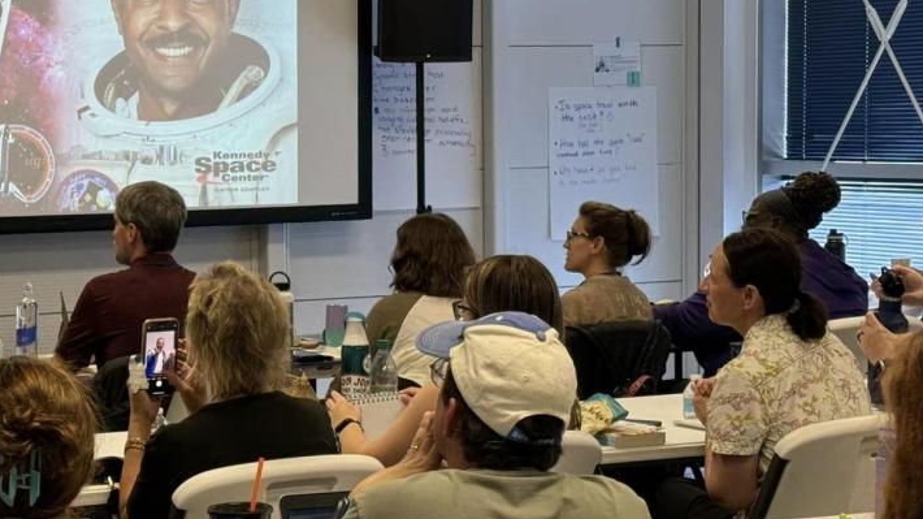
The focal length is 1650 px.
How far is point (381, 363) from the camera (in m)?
4.621
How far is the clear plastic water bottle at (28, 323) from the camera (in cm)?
535.5
